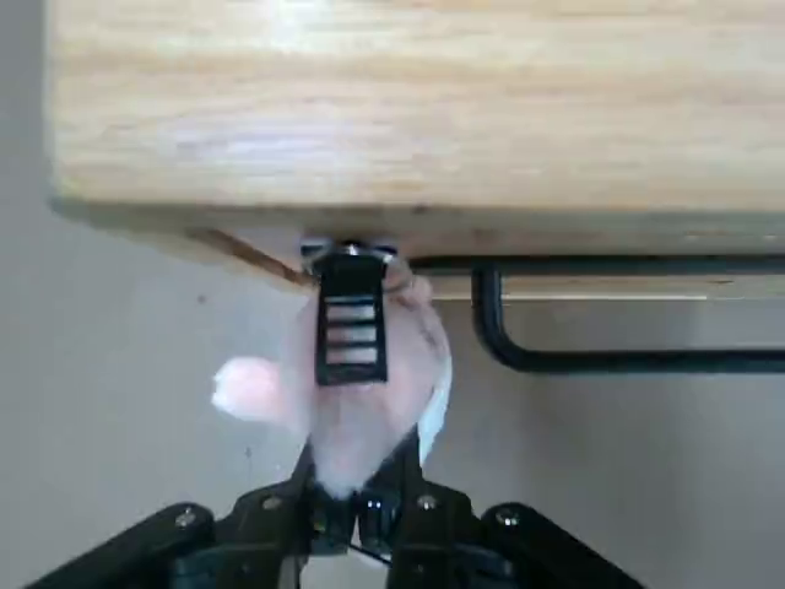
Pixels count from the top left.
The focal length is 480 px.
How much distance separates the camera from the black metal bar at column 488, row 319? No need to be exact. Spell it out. fourteen centimetres
